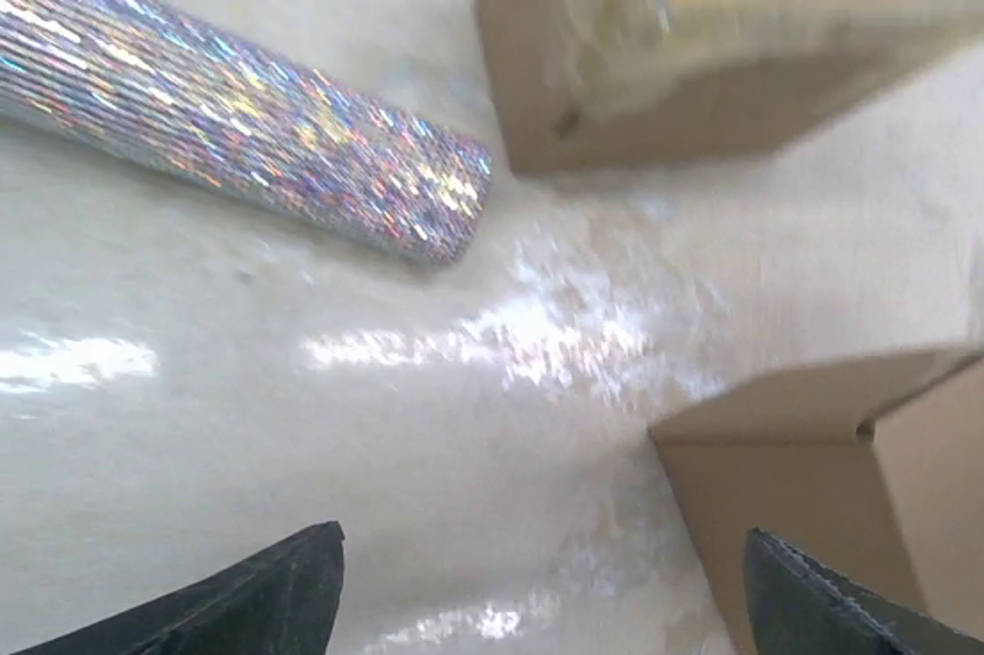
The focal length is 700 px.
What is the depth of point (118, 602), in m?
0.188
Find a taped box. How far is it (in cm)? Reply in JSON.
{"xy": [919, 470], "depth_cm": 16.1}
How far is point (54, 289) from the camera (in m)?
0.184
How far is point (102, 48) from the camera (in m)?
0.157
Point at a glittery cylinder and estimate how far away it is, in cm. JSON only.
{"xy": [132, 79], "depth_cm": 16.0}
